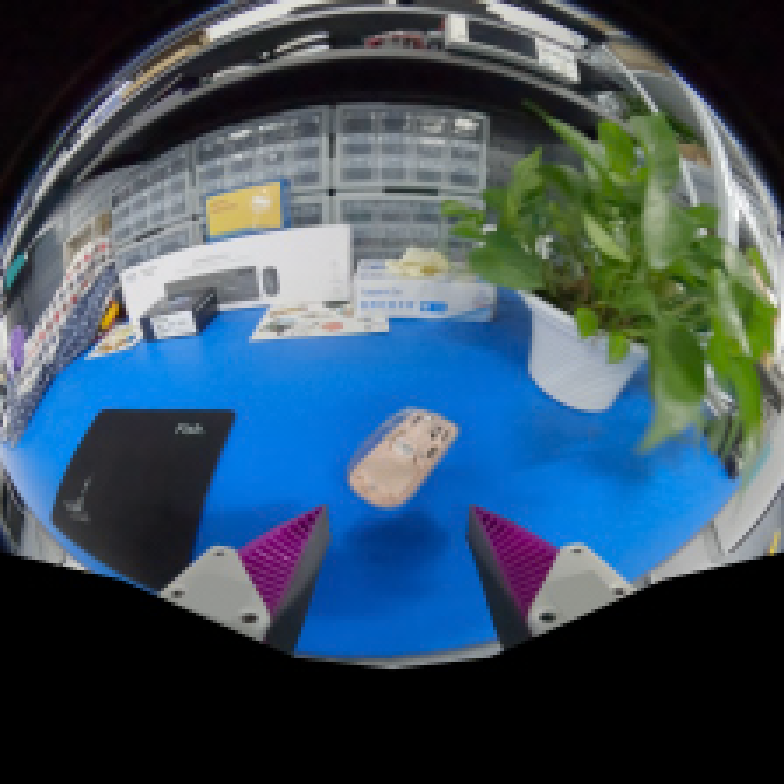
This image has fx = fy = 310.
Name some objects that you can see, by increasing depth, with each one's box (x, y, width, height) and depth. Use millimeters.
- beige computer mouse: [350, 410, 108, 98]; 250 mm
- yellow box: [206, 182, 84, 56]; 408 mm
- clear plastic drawer organizer: [332, 105, 158, 87]; 410 mm
- small black box: [140, 287, 77, 56]; 419 mm
- blue and white box: [354, 259, 143, 63]; 455 mm
- sticker sheet: [252, 301, 136, 42]; 483 mm
- clear plastic drawer organizer: [332, 192, 144, 70]; 515 mm

